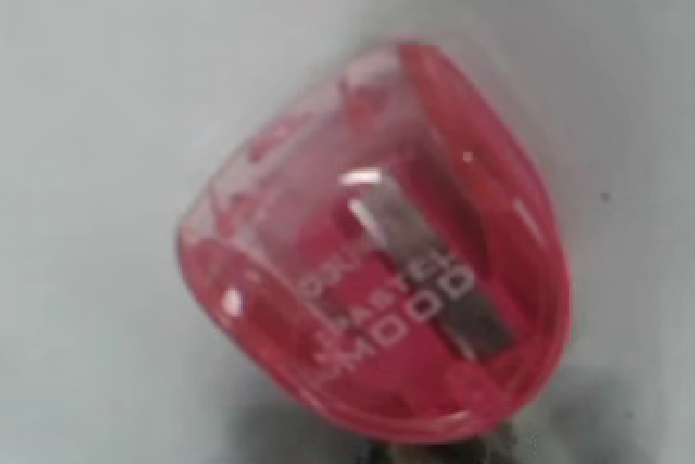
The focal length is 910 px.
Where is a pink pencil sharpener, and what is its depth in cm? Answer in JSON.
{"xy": [371, 245], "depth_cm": 9.4}
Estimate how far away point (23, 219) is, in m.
0.112
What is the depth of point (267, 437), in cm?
12.6
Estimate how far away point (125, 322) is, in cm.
11.8
